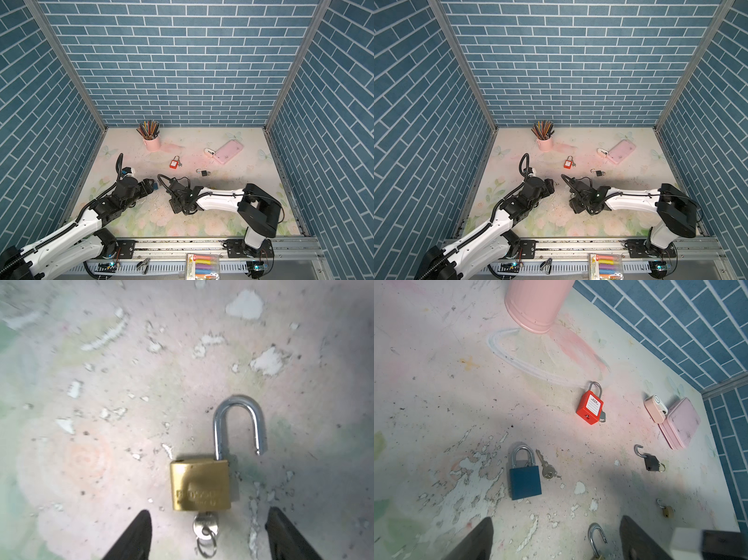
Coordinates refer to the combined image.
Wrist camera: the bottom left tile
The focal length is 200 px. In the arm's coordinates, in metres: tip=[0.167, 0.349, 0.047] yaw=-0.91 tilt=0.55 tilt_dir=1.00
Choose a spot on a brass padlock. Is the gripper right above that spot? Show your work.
Brass padlock: pixel (200, 485)
Where the gripper would land: (211, 502)
Error right in the picture ≈ -0.005 m
Error up in the picture ≈ 0.009 m
Picture right, in the arm's axes = (cos(yaw), sin(yaw)) = (cos(-0.91), sin(-0.91)) = (0.614, -0.790)
Picture up, in the arm's axes = (-sin(yaw), cos(yaw)) = (0.790, 0.614)
Move = error right × picture right + error up × picture up = -0.005 × (0.614, -0.790) + 0.009 × (0.790, 0.614) = (0.004, 0.009) m
Target = tip + move = (0.167, 0.349) + (0.004, 0.009) = (0.171, 0.358) m
Distance to move = √(0.004² + 0.009²) = 0.010 m
Lined up (within 0.02 m)? 0.010 < 0.02, so yes
